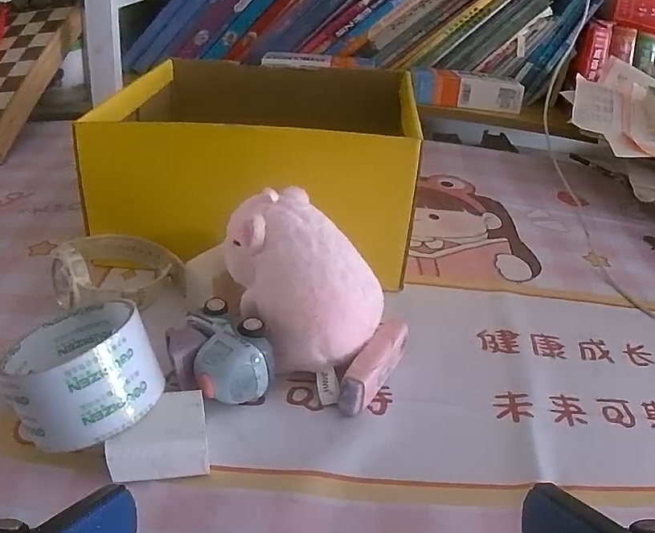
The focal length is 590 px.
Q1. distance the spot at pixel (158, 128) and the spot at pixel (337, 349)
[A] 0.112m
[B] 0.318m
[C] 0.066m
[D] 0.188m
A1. [D] 0.188m

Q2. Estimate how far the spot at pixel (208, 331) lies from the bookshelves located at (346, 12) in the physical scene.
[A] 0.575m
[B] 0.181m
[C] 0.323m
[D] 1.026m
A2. [A] 0.575m

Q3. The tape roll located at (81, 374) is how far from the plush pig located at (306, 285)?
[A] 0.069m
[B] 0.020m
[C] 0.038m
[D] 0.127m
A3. [D] 0.127m

